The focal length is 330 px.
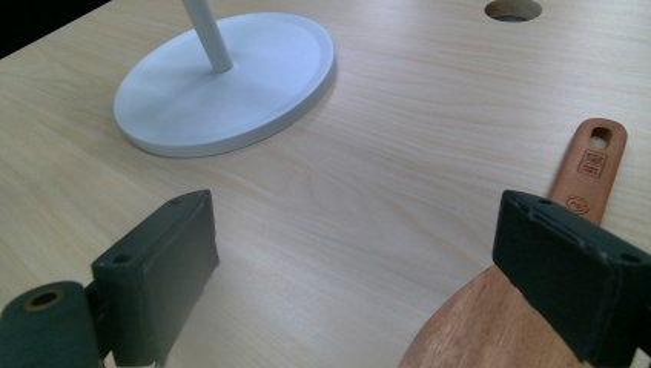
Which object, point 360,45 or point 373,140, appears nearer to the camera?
point 373,140

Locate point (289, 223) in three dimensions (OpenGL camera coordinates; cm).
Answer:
(-2.2, -2.4, -20.3)

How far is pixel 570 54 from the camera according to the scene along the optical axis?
0.860 feet

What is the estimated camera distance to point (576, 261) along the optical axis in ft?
0.218

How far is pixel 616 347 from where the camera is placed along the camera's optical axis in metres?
0.063

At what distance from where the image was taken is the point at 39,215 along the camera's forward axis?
0.791 feet

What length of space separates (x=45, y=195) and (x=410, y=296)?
0.904 feet

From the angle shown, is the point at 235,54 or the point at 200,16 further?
the point at 235,54

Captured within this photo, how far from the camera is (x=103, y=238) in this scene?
218 millimetres

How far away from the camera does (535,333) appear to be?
140 mm

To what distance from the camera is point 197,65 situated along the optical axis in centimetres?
32.1

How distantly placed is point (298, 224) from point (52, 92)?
342 millimetres

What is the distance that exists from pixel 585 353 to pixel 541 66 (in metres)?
0.257

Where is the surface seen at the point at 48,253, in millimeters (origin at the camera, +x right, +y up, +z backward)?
(-181, -46, -217)

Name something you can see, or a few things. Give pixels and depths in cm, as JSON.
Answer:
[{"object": "handle", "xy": [588, 163], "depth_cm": 18.7}]

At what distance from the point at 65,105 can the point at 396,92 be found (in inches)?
12.94

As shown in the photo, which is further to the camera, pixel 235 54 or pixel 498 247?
pixel 235 54

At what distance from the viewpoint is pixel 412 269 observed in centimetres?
17.3
